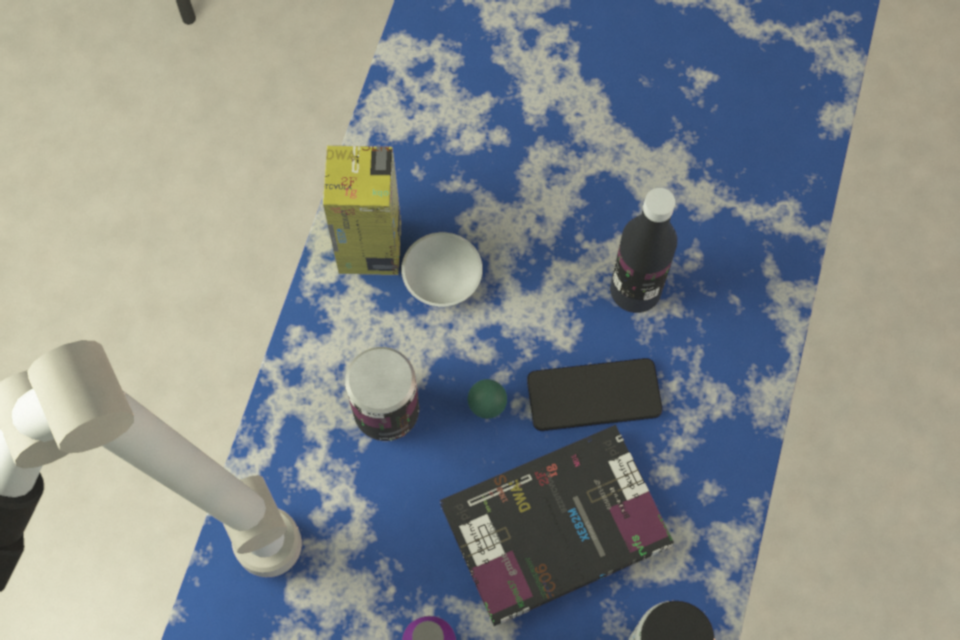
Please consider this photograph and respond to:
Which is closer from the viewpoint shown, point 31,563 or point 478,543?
point 478,543

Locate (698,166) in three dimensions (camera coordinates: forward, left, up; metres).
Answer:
(1.705, -0.261, 0.184)

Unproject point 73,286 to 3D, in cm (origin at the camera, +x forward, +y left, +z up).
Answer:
(262.2, 74.8, 6.2)

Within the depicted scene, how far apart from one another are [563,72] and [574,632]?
2.231 ft

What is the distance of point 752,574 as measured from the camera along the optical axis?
60.15 inches

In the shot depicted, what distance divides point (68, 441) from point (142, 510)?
1.57m

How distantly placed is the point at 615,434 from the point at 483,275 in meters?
0.25

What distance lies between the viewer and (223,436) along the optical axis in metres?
2.52

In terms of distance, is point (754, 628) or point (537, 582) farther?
point (754, 628)

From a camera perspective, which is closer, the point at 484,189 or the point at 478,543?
the point at 478,543

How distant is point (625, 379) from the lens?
159.8 cm

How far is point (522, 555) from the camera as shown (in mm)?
1514

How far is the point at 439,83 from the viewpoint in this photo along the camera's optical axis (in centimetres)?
174.5

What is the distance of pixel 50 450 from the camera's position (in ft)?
3.60

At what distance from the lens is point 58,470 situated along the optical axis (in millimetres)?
2496

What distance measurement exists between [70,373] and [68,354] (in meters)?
0.01

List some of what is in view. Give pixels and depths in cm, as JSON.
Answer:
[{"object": "book", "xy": [555, 524], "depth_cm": 152.6}, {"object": "bowl", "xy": [442, 269], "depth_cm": 165.1}]

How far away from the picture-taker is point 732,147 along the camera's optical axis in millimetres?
1714
